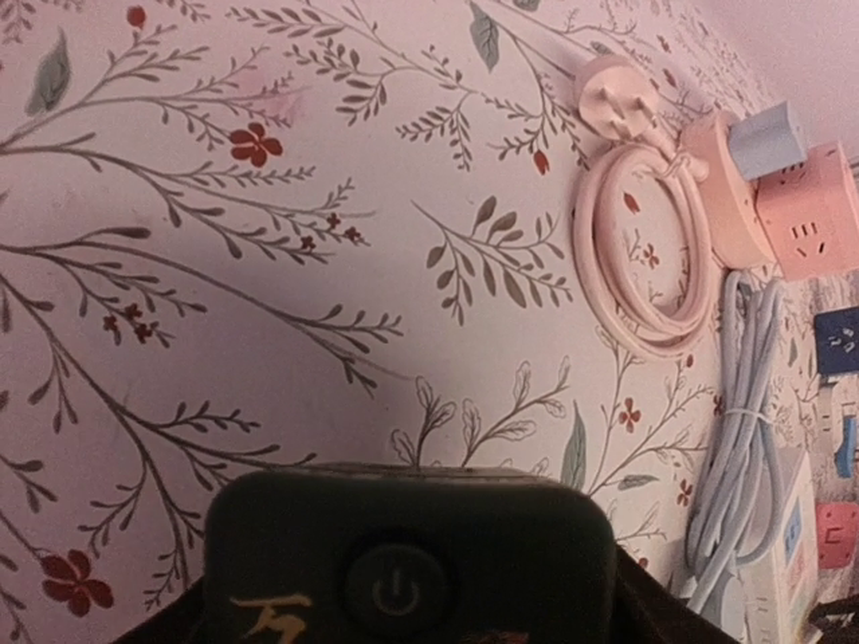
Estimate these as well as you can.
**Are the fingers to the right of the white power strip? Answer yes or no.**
No

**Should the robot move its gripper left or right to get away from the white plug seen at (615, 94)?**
left

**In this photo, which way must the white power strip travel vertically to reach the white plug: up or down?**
up

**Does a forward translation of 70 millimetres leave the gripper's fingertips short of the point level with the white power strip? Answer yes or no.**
No

